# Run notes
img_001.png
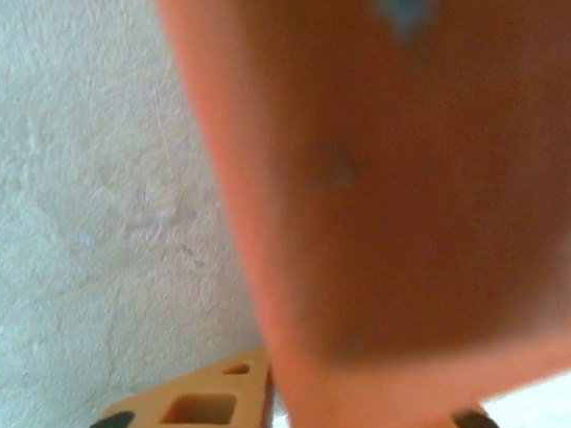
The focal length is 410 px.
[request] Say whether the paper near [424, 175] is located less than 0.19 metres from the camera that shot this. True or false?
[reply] true
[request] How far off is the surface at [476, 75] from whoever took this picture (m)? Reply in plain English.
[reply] The estimated depth of the surface at [476, 75] from the camera is 0.086 metres.
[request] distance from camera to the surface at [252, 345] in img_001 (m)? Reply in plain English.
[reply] The z-distance from the camera to the surface at [252, 345] in img_001 is 0.095 metres.
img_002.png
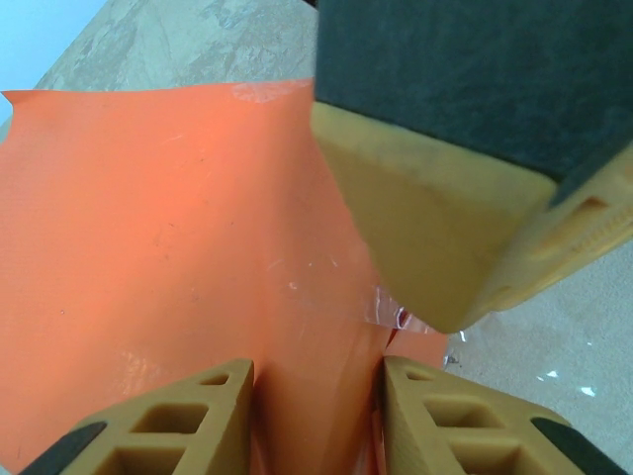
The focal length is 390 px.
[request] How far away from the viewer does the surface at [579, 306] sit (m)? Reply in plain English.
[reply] The depth at the surface at [579, 306] is 0.134 metres.
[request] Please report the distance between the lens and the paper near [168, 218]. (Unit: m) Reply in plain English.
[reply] The paper near [168, 218] sits 0.130 metres from the camera.
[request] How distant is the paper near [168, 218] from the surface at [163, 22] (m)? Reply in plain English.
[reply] The paper near [168, 218] lies at a distance from the surface at [163, 22] of about 0.303 metres.
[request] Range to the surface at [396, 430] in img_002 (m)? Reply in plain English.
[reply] As far as I can tell, the surface at [396, 430] in img_002 is 0.071 metres from the camera.
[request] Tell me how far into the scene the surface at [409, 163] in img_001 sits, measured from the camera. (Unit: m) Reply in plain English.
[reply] Seen from the camera, the surface at [409, 163] in img_001 lies at a depth of 0.086 metres.
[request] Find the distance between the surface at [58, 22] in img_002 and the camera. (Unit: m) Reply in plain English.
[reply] The estimated depth of the surface at [58, 22] in img_002 from the camera is 0.434 metres.
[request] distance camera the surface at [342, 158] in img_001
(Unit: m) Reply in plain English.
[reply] From where the picture was taken, the surface at [342, 158] in img_001 is about 0.083 metres away.
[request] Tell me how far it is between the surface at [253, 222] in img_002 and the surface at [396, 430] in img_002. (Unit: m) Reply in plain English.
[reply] The real-world distance between the surface at [253, 222] in img_002 and the surface at [396, 430] in img_002 is approximately 0.067 metres.
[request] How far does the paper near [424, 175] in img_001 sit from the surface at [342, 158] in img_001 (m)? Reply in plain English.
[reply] The estimated distance from the paper near [424, 175] in img_001 to the surface at [342, 158] in img_001 is 0.019 metres.
